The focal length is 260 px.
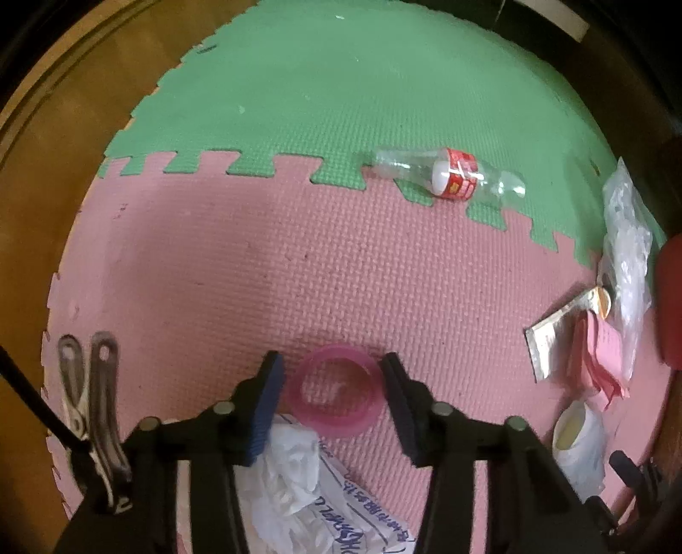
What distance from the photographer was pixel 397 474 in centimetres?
11.5

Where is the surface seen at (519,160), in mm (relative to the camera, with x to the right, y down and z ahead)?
(163, -113, 160)

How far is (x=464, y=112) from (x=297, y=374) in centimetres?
24.5

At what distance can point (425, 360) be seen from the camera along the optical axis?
12.9cm

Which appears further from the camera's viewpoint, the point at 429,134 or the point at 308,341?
the point at 429,134

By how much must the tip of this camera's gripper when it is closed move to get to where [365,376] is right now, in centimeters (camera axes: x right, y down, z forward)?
(1.8, 0.8, -0.5)

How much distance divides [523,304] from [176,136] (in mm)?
287

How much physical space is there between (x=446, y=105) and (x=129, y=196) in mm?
273

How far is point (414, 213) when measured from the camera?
14.5cm

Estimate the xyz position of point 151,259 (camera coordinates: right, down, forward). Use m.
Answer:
(-0.115, -0.020, 0.139)

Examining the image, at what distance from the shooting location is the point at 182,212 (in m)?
0.145

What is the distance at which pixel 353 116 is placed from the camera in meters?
0.161

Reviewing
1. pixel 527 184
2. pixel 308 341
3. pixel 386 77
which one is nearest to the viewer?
pixel 308 341

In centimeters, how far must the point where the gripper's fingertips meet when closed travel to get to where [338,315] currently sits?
2.3

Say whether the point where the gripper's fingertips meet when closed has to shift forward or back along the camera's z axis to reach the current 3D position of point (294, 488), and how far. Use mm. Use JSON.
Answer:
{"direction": "back", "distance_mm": 47}

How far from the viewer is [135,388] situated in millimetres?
123

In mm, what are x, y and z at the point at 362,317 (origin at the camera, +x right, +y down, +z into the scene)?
(16, 13, 133)

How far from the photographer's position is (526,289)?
137 mm

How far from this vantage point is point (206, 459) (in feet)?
0.172

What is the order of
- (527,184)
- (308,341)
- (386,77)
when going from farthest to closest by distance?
(386,77) > (527,184) > (308,341)

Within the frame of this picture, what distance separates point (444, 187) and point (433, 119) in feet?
0.290

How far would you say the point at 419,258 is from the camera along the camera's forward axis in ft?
0.458

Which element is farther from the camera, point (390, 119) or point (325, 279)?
point (390, 119)

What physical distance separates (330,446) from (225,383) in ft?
0.211

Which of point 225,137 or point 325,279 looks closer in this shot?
point 325,279

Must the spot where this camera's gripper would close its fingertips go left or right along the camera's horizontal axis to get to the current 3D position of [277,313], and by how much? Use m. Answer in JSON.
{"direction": "left", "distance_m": 0.027}

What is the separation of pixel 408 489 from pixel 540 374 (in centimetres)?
11.1
